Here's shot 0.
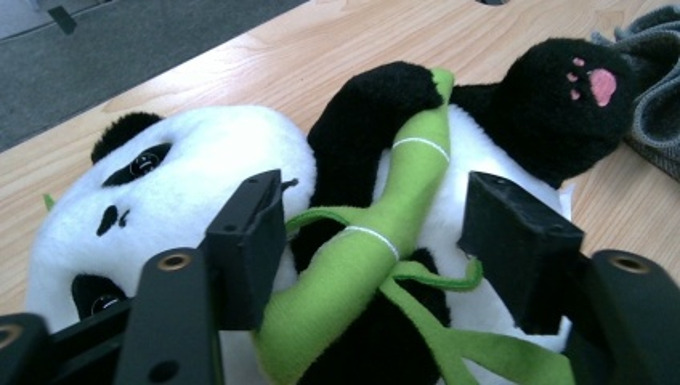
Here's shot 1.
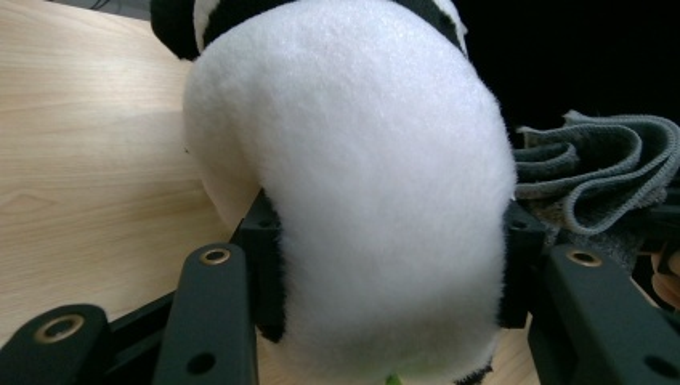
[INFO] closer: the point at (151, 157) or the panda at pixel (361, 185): the panda at pixel (361, 185)
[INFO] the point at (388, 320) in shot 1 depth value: 0.077 meters
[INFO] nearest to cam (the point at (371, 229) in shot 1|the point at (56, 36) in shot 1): the point at (371, 229) in shot 1
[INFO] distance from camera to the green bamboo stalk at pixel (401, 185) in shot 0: 0.106 meters
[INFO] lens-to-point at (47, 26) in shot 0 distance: 1.144 meters
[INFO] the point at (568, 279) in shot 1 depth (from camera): 0.063 meters
